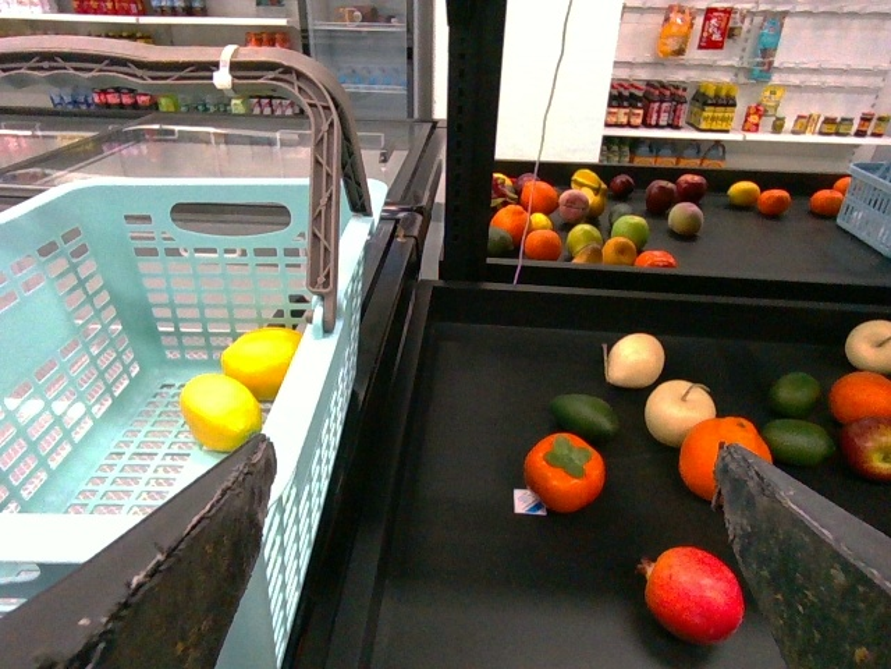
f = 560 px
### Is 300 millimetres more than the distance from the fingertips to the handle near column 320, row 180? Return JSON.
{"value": true}

